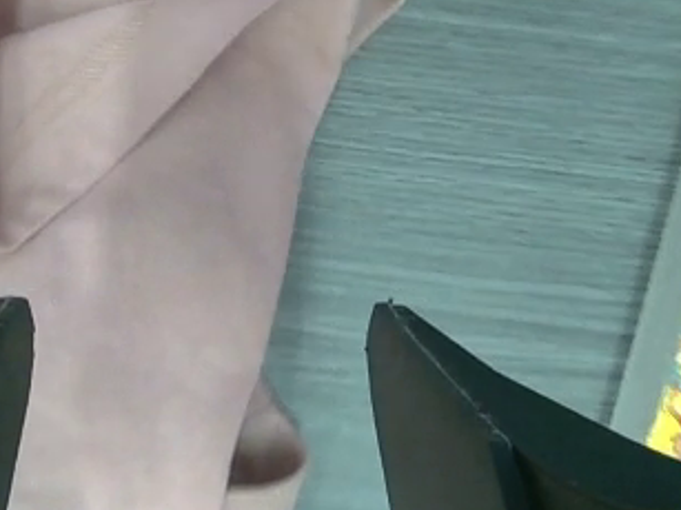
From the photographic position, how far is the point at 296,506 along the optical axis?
10.15 inches

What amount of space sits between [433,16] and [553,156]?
0.052 meters

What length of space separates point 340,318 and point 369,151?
0.157 feet

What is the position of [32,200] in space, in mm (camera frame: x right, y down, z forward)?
(-82, -14, 223)

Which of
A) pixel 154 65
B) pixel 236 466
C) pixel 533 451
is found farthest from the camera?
pixel 236 466

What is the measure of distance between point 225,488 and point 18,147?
10.7 centimetres

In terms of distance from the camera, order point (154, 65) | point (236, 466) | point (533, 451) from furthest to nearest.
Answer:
point (236, 466)
point (154, 65)
point (533, 451)

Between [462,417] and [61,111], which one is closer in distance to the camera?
[462,417]

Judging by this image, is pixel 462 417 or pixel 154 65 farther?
pixel 154 65

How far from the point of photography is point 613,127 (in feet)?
0.837

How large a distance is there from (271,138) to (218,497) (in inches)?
3.84

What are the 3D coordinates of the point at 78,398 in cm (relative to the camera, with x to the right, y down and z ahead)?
(-7.1, 3.9, 23.0)

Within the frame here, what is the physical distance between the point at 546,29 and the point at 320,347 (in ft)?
0.357

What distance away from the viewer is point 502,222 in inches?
10.02

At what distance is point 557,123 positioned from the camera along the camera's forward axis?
9.96 inches

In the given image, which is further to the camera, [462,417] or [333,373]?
[333,373]

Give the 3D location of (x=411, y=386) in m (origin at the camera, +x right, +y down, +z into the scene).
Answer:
(0.009, 0.018, 0.122)

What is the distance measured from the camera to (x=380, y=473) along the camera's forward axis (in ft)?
0.852

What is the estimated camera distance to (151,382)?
9.28 inches

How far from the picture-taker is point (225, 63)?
0.230 metres

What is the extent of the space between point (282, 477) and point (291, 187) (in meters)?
0.080

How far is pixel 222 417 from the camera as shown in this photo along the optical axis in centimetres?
23.7

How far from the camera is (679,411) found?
246 millimetres
